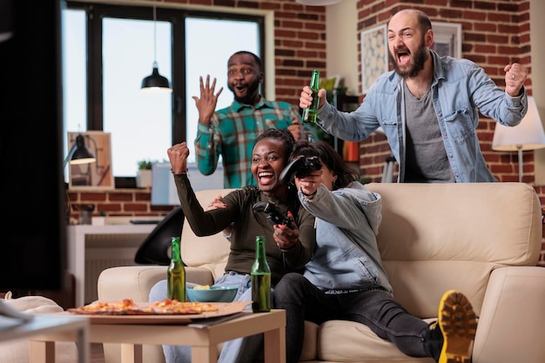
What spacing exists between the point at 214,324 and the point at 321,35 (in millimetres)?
5194

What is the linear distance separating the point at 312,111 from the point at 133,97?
3.46 meters

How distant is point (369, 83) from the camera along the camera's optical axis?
5.85 metres

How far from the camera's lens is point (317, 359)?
101 inches

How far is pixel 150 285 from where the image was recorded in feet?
9.22

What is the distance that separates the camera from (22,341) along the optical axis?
9.00 feet

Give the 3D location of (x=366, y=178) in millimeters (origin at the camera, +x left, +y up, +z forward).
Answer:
(-643, 24, 5691)

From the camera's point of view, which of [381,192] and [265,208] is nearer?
[265,208]

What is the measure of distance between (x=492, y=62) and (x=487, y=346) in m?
3.68

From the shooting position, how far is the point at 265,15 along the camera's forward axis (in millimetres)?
6816

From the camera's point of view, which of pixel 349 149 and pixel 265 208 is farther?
pixel 349 149

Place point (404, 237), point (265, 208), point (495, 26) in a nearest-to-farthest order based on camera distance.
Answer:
point (265, 208), point (404, 237), point (495, 26)

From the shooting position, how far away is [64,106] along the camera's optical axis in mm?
1186

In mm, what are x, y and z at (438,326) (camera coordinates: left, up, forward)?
(-462, -403, 2309)

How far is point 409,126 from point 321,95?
38cm

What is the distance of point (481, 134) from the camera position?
225 inches

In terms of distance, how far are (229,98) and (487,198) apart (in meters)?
3.88

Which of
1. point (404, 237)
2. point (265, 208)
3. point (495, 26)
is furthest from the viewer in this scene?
point (495, 26)

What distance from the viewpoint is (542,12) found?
19.3 feet

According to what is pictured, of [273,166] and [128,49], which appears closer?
[273,166]

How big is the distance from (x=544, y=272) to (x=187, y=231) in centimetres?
141

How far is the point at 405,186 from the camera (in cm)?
311

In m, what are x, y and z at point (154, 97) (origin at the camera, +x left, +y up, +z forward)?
(0.93, 0.66, 6.53)
